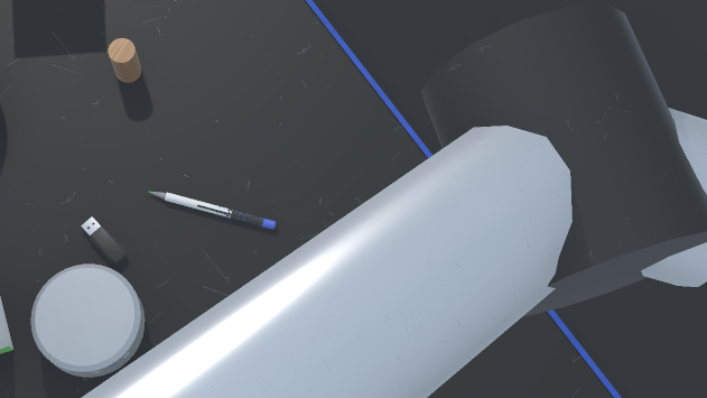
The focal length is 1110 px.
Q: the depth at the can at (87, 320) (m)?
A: 0.850
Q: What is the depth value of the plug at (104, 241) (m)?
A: 0.897
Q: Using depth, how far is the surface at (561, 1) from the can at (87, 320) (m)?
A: 0.614
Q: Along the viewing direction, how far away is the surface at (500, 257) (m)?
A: 0.421
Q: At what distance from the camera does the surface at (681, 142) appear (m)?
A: 0.473
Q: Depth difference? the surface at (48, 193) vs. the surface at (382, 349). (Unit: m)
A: 0.528
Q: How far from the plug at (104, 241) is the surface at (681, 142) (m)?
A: 0.546
